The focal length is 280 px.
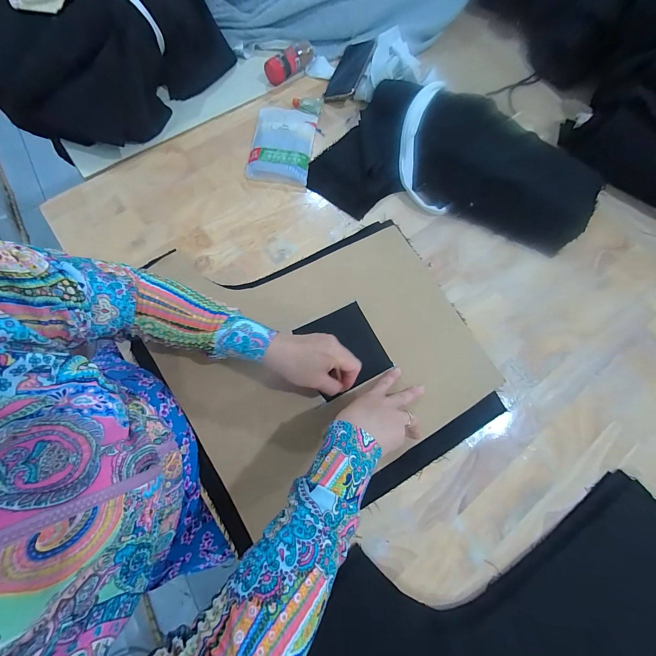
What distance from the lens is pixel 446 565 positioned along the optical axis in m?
0.350

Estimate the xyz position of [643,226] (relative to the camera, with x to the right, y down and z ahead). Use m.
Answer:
(0.571, -0.184, 0.511)

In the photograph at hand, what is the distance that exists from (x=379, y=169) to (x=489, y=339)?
346 millimetres

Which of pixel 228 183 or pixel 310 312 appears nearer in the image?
pixel 310 312

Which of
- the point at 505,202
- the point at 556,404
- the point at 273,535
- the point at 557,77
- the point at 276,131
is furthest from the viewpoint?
the point at 557,77

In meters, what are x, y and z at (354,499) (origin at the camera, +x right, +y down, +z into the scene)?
(0.024, 0.155, 0.256)

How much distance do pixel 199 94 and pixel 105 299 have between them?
0.540 m

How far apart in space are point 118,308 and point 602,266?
720 mm

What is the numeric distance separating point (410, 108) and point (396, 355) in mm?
435

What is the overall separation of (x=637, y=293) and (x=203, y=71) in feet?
2.942

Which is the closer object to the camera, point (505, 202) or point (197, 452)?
point (197, 452)

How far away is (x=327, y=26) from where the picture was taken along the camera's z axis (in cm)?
62.0

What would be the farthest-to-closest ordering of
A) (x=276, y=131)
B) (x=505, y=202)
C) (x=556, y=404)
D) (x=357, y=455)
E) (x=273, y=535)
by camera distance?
(x=276, y=131) > (x=505, y=202) > (x=556, y=404) > (x=357, y=455) > (x=273, y=535)

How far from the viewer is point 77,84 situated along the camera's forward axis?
49.2 cm

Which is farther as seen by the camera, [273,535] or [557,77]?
[557,77]

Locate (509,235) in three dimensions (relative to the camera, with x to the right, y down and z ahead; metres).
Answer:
(0.315, -0.161, 0.490)

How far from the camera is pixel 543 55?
0.624 meters

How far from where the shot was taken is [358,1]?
605 millimetres

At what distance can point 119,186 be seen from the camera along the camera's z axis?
0.507 m

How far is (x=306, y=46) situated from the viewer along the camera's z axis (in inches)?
23.51

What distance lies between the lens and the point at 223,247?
48.2 centimetres

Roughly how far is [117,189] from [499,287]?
0.684 metres

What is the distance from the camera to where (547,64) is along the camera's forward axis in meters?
0.621
